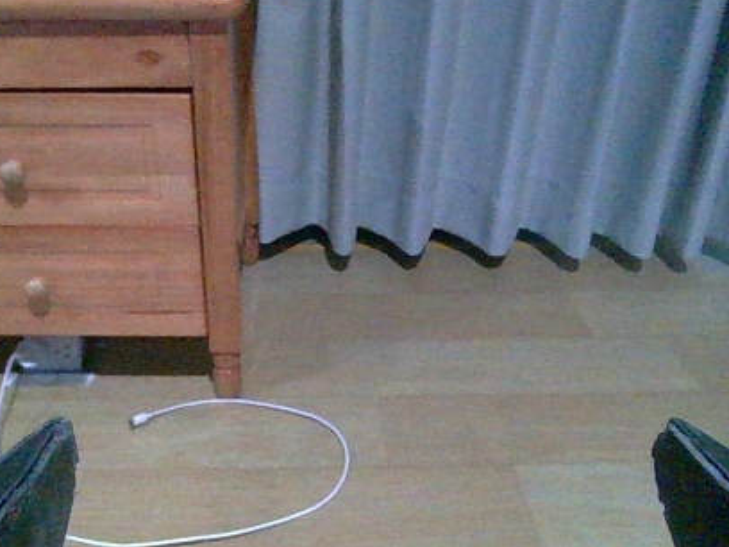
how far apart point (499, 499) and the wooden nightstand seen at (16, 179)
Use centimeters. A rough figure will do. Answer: approx. 63 cm
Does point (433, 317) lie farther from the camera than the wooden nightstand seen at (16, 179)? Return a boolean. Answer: true
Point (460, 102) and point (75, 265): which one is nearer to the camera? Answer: point (75, 265)
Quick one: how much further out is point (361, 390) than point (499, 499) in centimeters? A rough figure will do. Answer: approx. 14 cm
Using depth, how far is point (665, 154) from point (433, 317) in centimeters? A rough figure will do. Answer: approx. 45 cm
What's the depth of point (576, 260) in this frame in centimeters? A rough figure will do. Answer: approx. 125 cm
